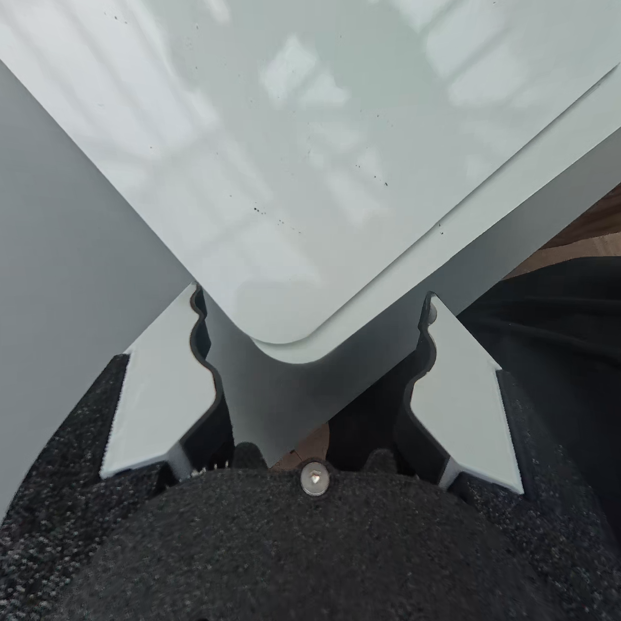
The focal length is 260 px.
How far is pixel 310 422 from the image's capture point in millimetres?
181

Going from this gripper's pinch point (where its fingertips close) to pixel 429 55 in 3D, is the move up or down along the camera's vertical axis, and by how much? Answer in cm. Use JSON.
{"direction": "up", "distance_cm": 9.1}

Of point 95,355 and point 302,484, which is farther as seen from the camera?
point 95,355

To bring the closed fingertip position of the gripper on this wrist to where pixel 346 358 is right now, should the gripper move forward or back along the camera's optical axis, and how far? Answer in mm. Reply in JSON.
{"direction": "forward", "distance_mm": 32}

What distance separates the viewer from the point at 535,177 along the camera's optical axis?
118mm

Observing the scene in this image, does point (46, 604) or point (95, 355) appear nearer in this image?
point (46, 604)

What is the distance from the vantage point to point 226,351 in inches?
6.72

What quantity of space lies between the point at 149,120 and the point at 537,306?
26.1cm

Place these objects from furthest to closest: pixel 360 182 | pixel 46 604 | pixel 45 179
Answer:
1. pixel 45 179
2. pixel 360 182
3. pixel 46 604

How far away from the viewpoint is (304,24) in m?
0.10

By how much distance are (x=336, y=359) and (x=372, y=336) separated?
0.03 metres

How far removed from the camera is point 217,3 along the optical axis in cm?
9.4

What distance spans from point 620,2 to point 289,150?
17.2 centimetres

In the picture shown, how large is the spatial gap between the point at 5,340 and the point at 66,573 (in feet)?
0.57

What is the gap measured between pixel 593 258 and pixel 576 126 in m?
0.17

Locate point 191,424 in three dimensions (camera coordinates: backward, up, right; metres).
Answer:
(-0.065, -0.029, -0.030)

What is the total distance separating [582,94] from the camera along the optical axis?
12.1 centimetres

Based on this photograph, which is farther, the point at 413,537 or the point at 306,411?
the point at 306,411

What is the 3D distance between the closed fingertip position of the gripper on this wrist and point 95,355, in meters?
0.14

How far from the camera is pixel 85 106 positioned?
0.297 ft

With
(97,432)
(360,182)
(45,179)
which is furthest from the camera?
(45,179)

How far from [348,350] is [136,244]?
0.15 metres

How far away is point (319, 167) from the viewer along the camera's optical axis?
103mm

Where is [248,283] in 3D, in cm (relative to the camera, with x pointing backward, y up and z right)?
(-10.2, 1.1, -2.4)

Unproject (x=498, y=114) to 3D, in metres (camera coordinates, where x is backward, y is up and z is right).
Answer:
(-0.114, 0.086, 0.082)

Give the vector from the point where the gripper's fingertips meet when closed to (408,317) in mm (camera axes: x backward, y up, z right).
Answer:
(-38, -19, 72)

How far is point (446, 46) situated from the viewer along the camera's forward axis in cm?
10.9
